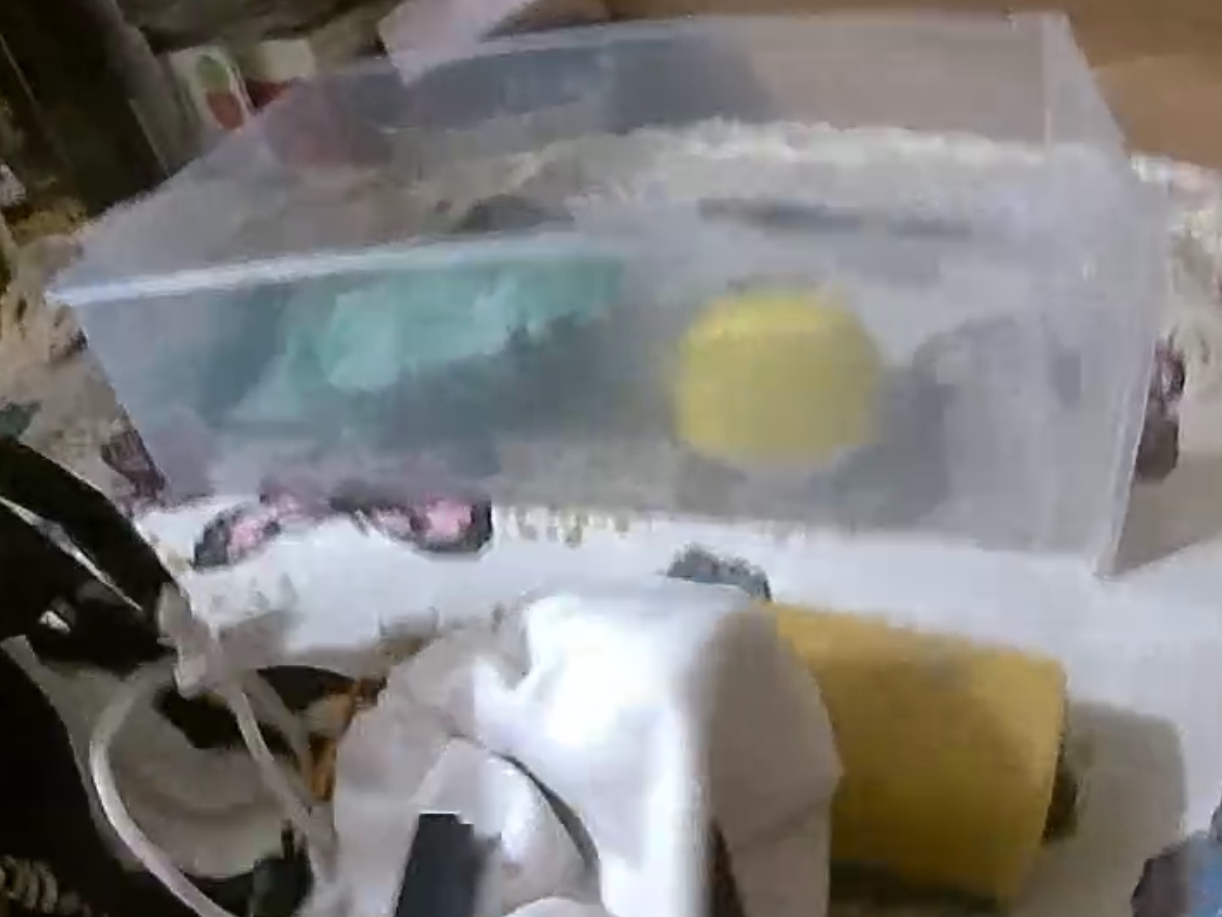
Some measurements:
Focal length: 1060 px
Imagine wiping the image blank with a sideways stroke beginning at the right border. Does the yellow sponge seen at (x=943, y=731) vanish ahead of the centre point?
Yes.

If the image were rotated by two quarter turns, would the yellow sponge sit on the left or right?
Left.

